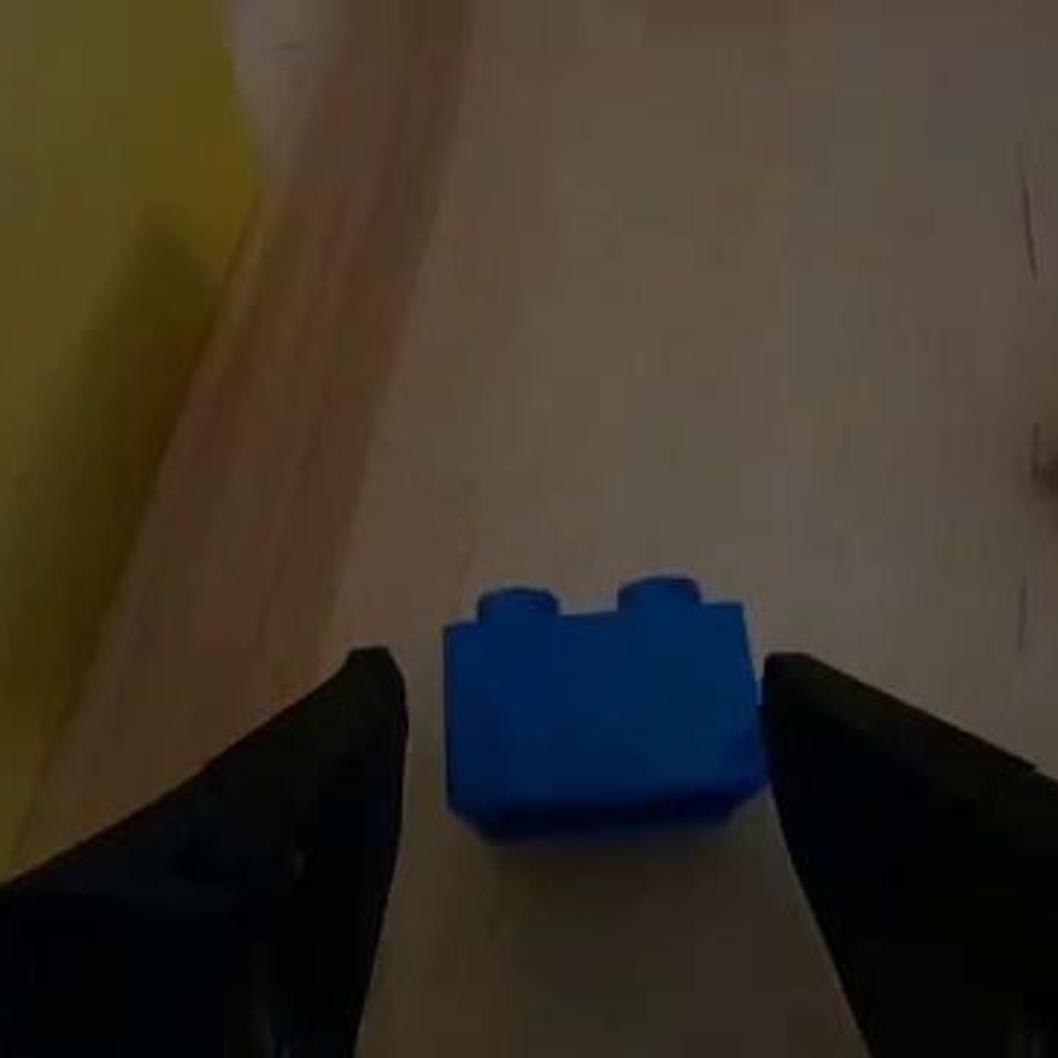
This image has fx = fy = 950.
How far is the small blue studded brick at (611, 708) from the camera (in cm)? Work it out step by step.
Real size: about 3.2 cm
Opposite edges: (444, 719), (760, 699)
Apparent size = sqrt((760 - 444)^2 + (719 - 699)^2) = 317 px
Depth = focal length * real size / apparent size = 950 * 3.2 / 317 = 9.6 cm
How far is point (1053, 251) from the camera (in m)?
0.149
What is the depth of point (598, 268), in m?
0.155
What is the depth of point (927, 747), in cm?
8.0
